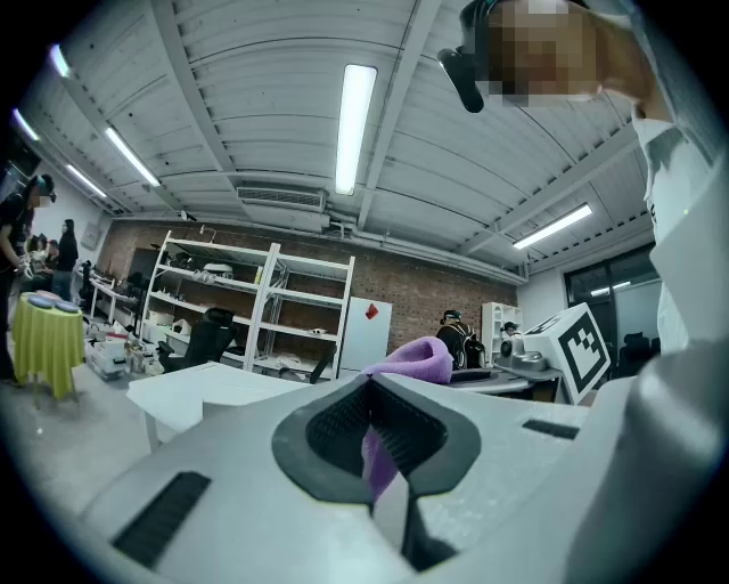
Compared with the soft purple fleece cloth @ (418, 356), is the spot at (354, 327) farther from the camera?
1) Yes
2) No
1) Yes
Please verify whether the lens is less than 4.5 metres from the spot at (368, 230).
1) Yes
2) No
1) Yes
Is the spot at (500, 229) or the spot at (235, 276) the nearer one?
1) the spot at (500, 229)
2) the spot at (235, 276)
1) the spot at (500, 229)
From the soft purple fleece cloth @ (418, 356), how far is the spot at (244, 259)?
1) 2.87 metres
2) 1.41 metres
3) 5.84 metres
4) 0.69 metres
1) 2.87 metres
camera to the spot at (326, 294) distance pls
1) 1.33 metres
2) 2.61 metres
3) 0.67 metres
4) 5.12 metres
2) 2.61 metres
How far away from the viewer does the spot at (347, 316) sit?
1) 1.04 metres
2) 3.87 metres
3) 2.00 metres
4) 7.48 metres
3) 2.00 metres
the camera and the spot at (244, 259) less than 1.2 metres apart?
1) Yes
2) No
2) No
How long would a straight line from the spot at (500, 229) to the spot at (347, 316) be?
1) 4.45 metres
2) 8.07 metres
3) 1.36 metres
4) 2.46 metres
4) 2.46 metres
